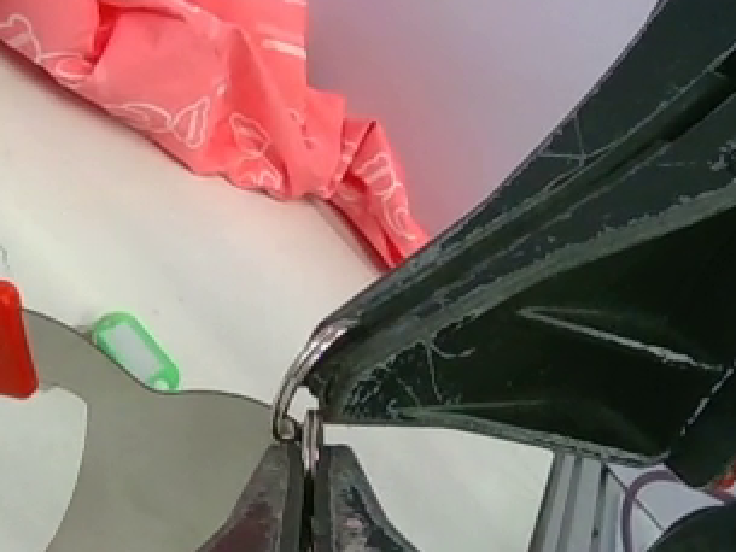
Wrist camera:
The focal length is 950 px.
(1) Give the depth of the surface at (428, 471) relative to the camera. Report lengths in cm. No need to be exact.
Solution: 57 cm or so.
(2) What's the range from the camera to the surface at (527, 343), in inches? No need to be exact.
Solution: That's 7 in.
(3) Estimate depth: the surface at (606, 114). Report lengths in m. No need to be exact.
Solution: Estimated at 0.17 m.
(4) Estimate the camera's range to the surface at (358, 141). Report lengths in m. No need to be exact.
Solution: Approximately 0.70 m.
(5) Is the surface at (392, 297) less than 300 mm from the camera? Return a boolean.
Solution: True
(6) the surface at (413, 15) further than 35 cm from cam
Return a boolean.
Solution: True
